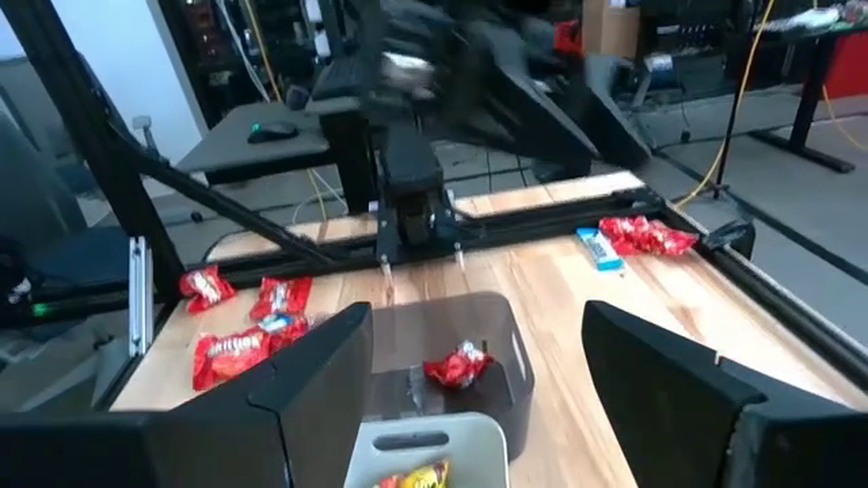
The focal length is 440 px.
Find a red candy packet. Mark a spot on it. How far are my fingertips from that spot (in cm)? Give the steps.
Where the fingertips would meet: at (485, 318), depth ~ 10.9 cm
Red candy packet: at (206, 286), depth ~ 60.6 cm
Ahead = object depth - fingertip depth = 60.6 - 10.9 = 49.7 cm
Right of the fingertips ~ -33.8 cm
Down from the fingertips ~ 4.1 cm
Distance = sqrt(ahead**2 + right**2 + down**2) = sqrt(49.7**2 + (-33.8)**2 + 4.1**2) = 60.2 cm
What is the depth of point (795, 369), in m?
0.408
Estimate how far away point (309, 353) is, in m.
0.076
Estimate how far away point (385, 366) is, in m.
0.467
